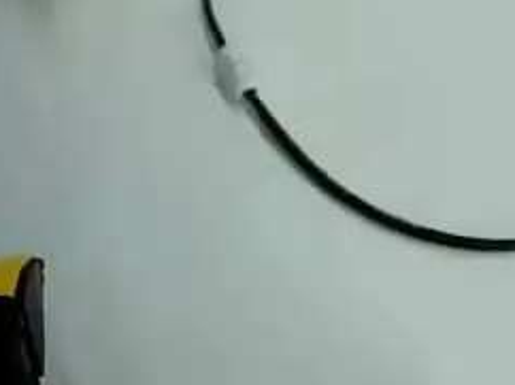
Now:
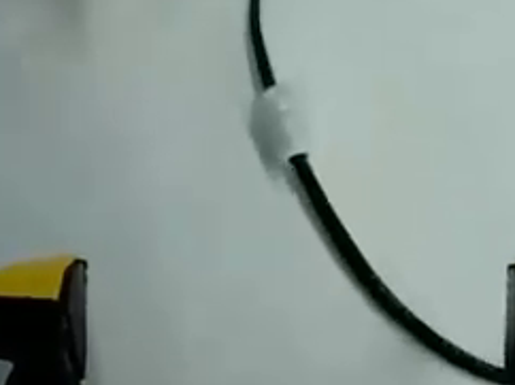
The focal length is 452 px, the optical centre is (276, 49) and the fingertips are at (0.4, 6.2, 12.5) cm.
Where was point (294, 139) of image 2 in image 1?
[245, 79]
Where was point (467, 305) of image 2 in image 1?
[406, 191]
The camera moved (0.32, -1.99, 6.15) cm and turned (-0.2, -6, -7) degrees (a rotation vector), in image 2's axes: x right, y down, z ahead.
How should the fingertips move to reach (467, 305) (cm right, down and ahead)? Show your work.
Same point in image 1: (406, 191)
Lens distortion: too large to triangulate
Depth by eye ≈ 14.0 cm
Right of the camera ≈ 7.2 cm
Down from the camera ≈ 9.7 cm
Offset = (right, down, depth) - fingertips = (7.2, 9.7, 14.0) - (0.4, 6.2, 12.5) = (6.8, 3.5, 1.5) cm
Would closing now pinch that exact spot? no
